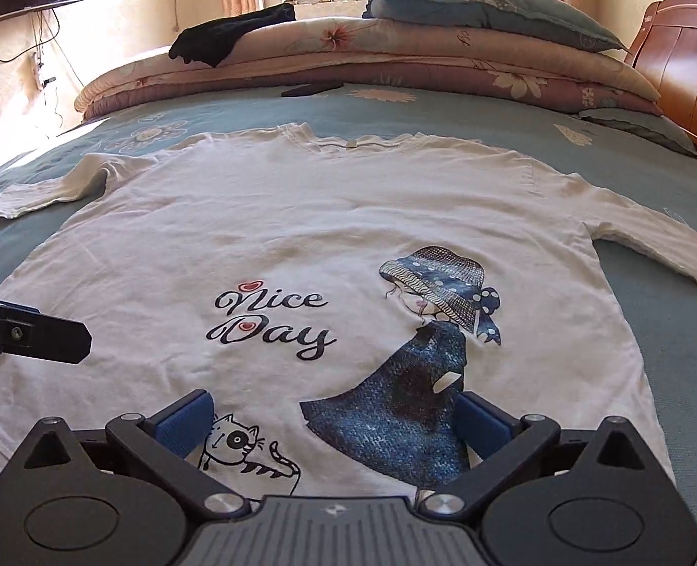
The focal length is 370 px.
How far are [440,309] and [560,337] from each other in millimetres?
68

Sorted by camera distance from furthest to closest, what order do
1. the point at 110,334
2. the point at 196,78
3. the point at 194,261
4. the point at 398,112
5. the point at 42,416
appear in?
the point at 196,78
the point at 398,112
the point at 194,261
the point at 110,334
the point at 42,416

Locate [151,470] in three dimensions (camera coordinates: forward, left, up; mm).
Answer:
(60, 39, -37)

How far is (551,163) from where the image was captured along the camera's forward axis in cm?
40.3

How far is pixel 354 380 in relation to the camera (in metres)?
0.158

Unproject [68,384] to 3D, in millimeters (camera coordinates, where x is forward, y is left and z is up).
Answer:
(152, 148, -51)

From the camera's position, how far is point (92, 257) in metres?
0.246

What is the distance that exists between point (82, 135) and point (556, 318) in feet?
3.427

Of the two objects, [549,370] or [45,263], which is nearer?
[549,370]

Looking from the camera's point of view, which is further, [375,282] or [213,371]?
[375,282]

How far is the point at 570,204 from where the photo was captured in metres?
0.297

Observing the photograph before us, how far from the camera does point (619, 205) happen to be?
0.313m

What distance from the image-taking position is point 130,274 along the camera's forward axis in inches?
8.94

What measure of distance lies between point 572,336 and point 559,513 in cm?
15.3

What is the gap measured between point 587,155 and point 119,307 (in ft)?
1.961

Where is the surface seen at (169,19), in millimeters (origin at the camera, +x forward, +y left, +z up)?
(1883, 1200, 1849)

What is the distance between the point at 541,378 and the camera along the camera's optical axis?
0.509ft

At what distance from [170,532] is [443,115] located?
660 millimetres

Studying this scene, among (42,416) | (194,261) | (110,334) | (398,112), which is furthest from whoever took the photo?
(398,112)

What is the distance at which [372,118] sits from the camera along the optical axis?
21.90 inches

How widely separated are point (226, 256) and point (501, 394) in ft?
0.607

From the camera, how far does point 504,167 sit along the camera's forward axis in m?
0.367

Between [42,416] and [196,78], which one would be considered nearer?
[42,416]
